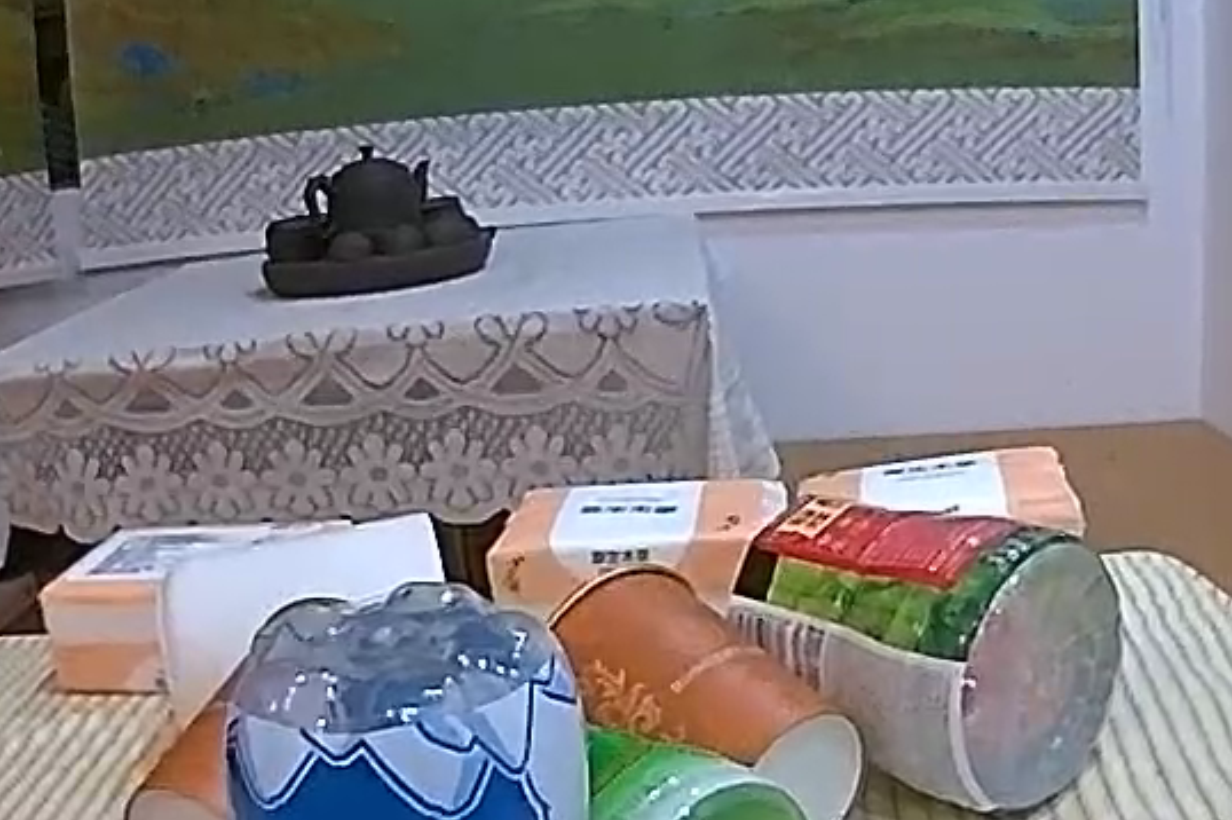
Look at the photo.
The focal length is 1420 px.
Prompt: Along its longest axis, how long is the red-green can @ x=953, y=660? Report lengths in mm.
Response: 119mm

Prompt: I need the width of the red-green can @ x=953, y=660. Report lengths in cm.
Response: 8.0cm

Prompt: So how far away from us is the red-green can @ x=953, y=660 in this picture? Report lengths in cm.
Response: 38.1cm

